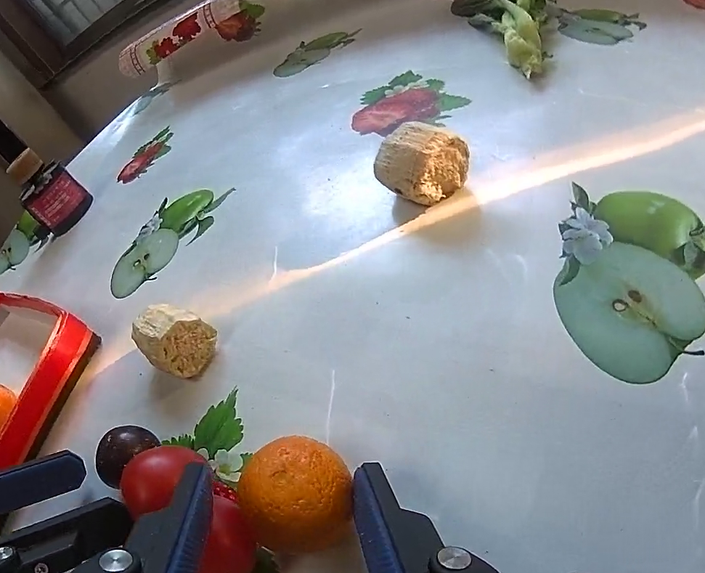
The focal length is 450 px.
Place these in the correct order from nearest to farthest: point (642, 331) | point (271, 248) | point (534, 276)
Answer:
point (642, 331) < point (534, 276) < point (271, 248)

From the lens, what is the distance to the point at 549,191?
0.181 meters

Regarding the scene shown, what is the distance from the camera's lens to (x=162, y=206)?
0.307 metres

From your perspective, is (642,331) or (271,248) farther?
(271,248)

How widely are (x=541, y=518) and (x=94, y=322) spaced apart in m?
0.264

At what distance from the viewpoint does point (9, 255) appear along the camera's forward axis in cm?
38.5

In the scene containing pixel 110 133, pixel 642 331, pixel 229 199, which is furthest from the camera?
pixel 110 133

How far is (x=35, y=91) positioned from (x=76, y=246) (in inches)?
72.32

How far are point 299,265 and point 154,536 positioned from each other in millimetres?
144

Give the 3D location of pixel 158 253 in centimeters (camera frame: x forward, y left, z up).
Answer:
(26.7, 12.2, 2.4)

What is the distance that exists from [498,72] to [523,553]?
0.886 feet

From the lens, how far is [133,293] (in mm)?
248

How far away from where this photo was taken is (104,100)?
5.421 feet

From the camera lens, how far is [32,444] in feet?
0.607

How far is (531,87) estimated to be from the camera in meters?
0.238

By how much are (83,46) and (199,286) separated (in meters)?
2.046

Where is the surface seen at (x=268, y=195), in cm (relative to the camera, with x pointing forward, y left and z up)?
(25.4, 4.7, 5.4)

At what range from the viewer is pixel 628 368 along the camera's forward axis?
0.123 m

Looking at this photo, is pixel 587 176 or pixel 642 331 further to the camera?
pixel 587 176

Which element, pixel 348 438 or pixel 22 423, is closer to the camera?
pixel 348 438

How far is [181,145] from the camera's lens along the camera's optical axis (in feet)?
1.229

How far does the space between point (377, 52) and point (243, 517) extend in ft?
1.174

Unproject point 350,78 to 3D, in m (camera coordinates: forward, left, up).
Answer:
(0.327, -0.004, 0.165)
